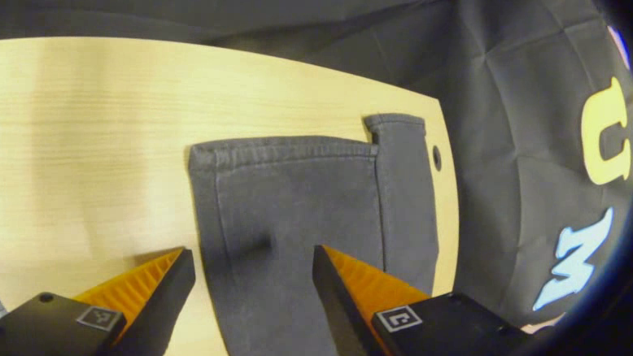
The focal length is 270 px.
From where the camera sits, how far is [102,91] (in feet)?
0.446

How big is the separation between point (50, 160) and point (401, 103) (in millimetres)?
542

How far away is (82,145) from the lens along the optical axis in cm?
12.6

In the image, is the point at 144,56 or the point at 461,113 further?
the point at 461,113

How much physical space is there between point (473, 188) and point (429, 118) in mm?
407

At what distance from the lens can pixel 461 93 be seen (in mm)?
820

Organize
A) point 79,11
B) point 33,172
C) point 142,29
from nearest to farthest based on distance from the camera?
point 33,172, point 79,11, point 142,29

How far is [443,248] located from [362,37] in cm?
107.6

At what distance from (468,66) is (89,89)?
1.084m

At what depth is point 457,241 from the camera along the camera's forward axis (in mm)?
670

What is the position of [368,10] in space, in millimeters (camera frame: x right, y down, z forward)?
(262, -751, 847)

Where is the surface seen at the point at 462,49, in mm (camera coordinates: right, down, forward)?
(617, -520, 791)

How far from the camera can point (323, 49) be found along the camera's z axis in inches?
45.91

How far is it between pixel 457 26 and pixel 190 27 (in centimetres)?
106.2

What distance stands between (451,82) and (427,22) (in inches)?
13.44

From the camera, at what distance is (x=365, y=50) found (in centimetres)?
110.7

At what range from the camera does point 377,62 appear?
3.491 feet

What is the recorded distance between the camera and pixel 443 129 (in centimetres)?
65.5

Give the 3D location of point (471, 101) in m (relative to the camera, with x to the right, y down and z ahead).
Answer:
(0.588, -0.278, 0.796)

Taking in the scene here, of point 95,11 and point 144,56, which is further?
point 95,11

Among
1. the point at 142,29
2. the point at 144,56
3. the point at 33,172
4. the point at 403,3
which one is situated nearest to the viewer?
the point at 33,172

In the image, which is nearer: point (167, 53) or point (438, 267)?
point (167, 53)

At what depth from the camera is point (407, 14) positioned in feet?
2.962
